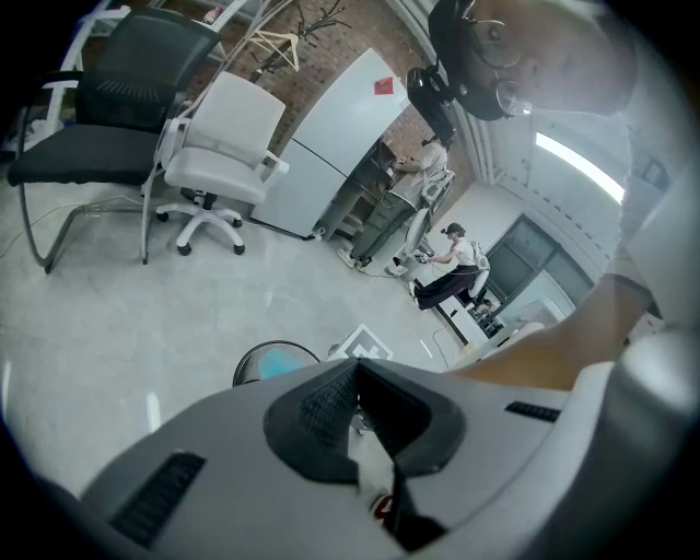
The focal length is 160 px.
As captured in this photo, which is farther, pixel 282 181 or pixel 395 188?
pixel 395 188

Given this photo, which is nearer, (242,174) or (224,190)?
(224,190)

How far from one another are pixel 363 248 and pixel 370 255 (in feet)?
0.445

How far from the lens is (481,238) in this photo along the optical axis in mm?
2537

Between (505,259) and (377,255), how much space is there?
7.863 ft

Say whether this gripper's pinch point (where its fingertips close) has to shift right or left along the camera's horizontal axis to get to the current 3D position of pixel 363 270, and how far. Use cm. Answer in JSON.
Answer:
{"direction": "right", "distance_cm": 10.6}

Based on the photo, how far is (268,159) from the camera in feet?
2.703

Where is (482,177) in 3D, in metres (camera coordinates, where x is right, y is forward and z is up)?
(2.389, 2.335, 1.847)

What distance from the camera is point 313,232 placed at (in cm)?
167.0

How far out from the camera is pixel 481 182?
249.0 centimetres

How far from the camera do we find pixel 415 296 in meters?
2.292

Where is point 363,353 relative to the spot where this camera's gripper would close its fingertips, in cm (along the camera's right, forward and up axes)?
(0.5, 8.4, -4.1)

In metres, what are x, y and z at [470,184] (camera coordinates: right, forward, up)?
(2.346, 2.663, 1.868)

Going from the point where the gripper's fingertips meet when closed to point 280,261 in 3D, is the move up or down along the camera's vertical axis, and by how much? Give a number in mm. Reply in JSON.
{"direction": "up", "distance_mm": 155}

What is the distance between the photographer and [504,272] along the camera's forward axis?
7.809 ft

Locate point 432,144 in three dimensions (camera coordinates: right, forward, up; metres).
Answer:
(0.650, 1.077, 1.093)

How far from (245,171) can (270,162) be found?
18.0 centimetres

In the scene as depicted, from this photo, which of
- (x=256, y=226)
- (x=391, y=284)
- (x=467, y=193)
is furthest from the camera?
(x=467, y=193)

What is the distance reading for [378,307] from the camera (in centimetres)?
146.2

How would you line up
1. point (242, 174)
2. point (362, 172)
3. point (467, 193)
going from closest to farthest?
point (242, 174)
point (362, 172)
point (467, 193)

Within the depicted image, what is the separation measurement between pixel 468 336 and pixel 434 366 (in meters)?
1.824

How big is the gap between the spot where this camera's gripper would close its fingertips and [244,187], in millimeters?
804

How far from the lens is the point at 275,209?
1.112 meters

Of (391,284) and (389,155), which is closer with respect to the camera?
(389,155)

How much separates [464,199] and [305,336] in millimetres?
3642

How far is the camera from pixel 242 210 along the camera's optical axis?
1.152 metres

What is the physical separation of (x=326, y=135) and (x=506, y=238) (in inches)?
132.93
